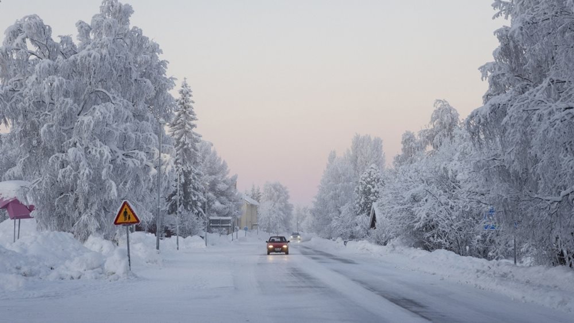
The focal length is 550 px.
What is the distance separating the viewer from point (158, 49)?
35344mm

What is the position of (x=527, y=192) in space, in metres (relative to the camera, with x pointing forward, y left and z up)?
(13.94, -6.04, -0.78)

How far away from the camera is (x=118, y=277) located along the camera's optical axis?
17.6 metres

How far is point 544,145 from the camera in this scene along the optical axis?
482 inches

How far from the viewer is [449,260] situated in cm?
2573

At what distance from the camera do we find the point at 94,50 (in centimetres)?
2709

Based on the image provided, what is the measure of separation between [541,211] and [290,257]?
2370 cm

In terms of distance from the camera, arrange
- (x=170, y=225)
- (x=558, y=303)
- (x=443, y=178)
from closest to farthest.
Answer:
(x=558, y=303) → (x=443, y=178) → (x=170, y=225)

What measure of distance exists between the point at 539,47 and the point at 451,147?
72.9ft

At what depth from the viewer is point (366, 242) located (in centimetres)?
5153

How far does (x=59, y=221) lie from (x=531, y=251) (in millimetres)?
21768

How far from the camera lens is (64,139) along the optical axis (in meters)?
27.2

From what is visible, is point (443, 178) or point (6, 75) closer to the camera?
point (6, 75)

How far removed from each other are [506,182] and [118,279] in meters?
12.0

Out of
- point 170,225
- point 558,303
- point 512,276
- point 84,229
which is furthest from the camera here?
point 170,225

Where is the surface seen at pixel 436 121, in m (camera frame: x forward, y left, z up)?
(61.56, -16.62, 4.47)

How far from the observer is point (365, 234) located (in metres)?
70.3

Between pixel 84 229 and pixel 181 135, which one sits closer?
pixel 84 229

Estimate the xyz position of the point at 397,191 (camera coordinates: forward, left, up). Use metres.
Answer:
(35.66, -7.11, -1.92)

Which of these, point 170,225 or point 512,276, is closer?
point 512,276

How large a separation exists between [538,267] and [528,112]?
5743 millimetres

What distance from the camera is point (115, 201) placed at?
91.7 ft

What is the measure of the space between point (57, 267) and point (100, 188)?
1038 cm
